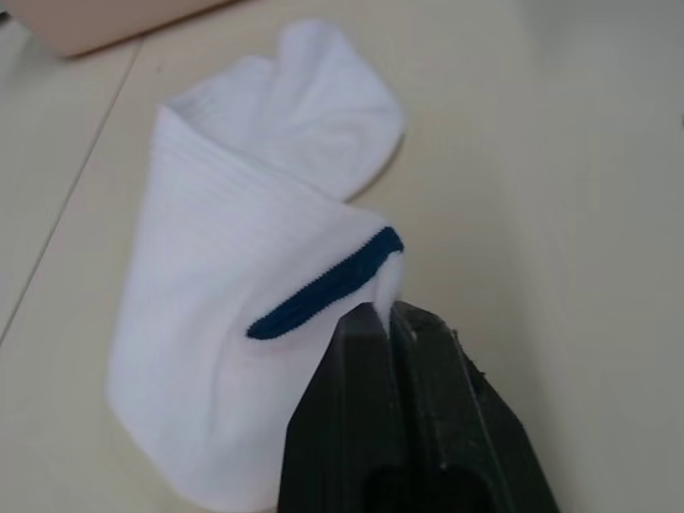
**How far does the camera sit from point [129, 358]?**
Its depth is about 13.9 cm.

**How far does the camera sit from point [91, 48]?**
Its depth is about 28.8 cm.

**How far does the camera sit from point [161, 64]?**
Its depth is about 25.3 cm.

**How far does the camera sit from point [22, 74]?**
Its depth is about 32.4 cm.

